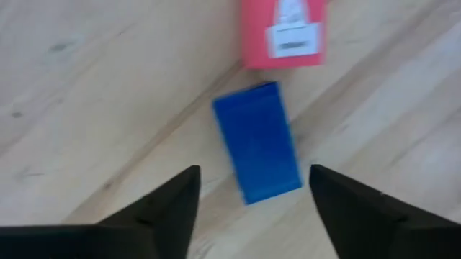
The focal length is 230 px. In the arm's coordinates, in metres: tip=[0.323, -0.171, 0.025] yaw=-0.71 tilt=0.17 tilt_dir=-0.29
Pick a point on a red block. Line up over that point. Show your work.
Red block: at (283, 32)
Where the gripper would land: (246, 159)
Gap right in the image ≈ 0.012 m
Gap up in the image ≈ 0.062 m
Image right, in the arm's axes = (cos(yaw), sin(yaw)) = (cos(-0.71), sin(-0.71)) = (0.758, -0.652)
Image up, in the arm's axes = (-sin(yaw), cos(yaw)) = (0.652, 0.758)
Move = gap right × image right + gap up × image up = 0.012 × (0.758, -0.652) + 0.062 × (0.652, 0.758) = (0.050, 0.039) m
New position = tip + move = (0.323, -0.171) + (0.050, 0.039) = (0.373, -0.132) m
Length of the move = √(0.050² + 0.039²) = 0.063 m
Already lined up (within 0.02 m)? 0.063 ≥ 0.02, so no
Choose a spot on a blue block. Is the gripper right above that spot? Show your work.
Blue block: at (257, 142)
Where the gripper would land: (246, 159)
Gap right in the image ≈ 0.006 m
Gap up in the image ≈ 0.009 m
Image right, in the arm's axes = (cos(yaw), sin(yaw)) = (cos(-0.71), sin(-0.71)) = (0.758, -0.652)
Image up, in the arm's axes = (-sin(yaw), cos(yaw)) = (0.652, 0.758)
Move = gap right × image right + gap up × image up = 0.006 × (0.758, -0.652) + 0.009 × (0.652, 0.758) = (0.010, 0.003) m
New position = tip + move = (0.323, -0.171) + (0.010, 0.003) = (0.333, -0.168) m
Length of the move = √(0.010² + 0.003²) = 0.010 m
Lined up (within 0.02 m)? 0.010 < 0.02, so yes
